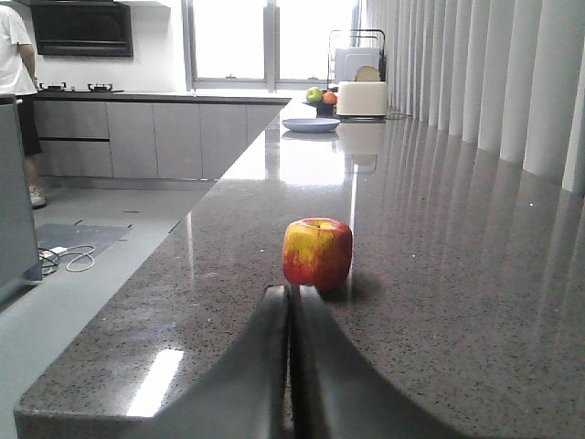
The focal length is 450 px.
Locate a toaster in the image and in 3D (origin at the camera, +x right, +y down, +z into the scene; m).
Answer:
[360, 97], at (0.326, -0.492, 2.094)

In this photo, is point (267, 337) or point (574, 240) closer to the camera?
point (267, 337)

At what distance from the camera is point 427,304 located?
414 mm

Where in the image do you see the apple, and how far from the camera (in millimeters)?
(318,253), 409 millimeters

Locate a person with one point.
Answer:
(13, 82)

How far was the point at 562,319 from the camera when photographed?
39.1 centimetres

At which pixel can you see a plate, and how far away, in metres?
(311, 125), 1.611 metres

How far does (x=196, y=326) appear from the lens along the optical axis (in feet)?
1.220

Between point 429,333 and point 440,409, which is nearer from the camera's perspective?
point 440,409

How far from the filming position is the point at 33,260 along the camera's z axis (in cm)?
241.0

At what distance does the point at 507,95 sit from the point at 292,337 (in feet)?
3.870

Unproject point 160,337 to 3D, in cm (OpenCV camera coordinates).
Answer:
(-10.1, 10.5, 35.5)

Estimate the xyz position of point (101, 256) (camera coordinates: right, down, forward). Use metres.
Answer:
(-1.163, 0.326, 2.811)

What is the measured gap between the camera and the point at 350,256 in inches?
16.95

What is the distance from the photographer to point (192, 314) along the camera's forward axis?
1.277ft

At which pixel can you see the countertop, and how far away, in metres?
(439,303), 0.416 metres

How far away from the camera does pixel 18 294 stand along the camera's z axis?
7.559 feet

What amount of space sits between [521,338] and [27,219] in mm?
2504

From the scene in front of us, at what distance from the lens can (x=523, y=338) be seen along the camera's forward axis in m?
0.362

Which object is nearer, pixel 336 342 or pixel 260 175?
pixel 336 342

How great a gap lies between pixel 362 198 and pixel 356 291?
0.344 m

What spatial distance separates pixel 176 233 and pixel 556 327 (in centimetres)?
43.0
